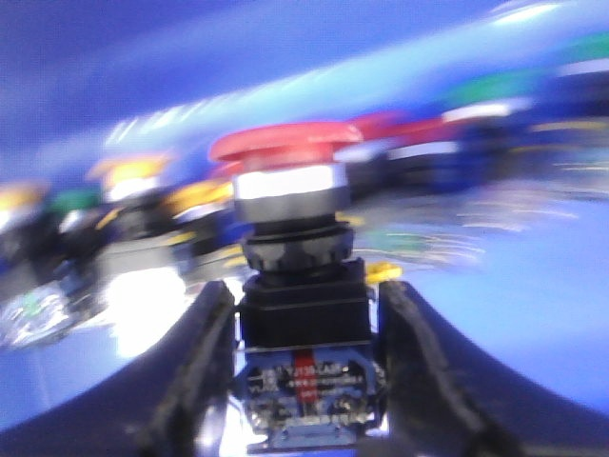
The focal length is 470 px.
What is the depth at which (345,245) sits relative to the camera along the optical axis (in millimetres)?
111

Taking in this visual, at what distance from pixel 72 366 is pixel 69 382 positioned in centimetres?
1.1

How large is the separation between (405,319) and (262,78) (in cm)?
22.4

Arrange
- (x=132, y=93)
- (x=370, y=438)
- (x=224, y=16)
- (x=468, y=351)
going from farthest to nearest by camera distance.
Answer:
(x=132, y=93), (x=224, y=16), (x=370, y=438), (x=468, y=351)

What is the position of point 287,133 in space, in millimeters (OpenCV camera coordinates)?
(-4, -16, 100)

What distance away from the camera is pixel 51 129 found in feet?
1.01

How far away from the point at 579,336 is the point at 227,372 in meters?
0.23

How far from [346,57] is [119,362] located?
234mm

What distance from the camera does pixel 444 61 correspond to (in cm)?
27.2

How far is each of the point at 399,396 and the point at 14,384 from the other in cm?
29.7

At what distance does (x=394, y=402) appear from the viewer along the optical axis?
10.2cm

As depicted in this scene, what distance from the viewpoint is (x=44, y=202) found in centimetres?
27.7

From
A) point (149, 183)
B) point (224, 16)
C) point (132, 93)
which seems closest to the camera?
point (149, 183)

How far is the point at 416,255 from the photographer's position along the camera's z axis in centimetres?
25.1

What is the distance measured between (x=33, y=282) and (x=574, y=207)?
0.969 ft

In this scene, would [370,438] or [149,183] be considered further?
[149,183]

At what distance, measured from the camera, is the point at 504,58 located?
265 mm

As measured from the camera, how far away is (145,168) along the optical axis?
0.832 feet

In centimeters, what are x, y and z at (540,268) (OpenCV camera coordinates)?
(13.1, 3.4, 26.3)

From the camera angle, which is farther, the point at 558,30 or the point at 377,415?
the point at 558,30

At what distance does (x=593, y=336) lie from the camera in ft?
0.85

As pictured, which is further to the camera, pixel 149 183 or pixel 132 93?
pixel 132 93

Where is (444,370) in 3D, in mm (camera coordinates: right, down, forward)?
(23, 27, 77)
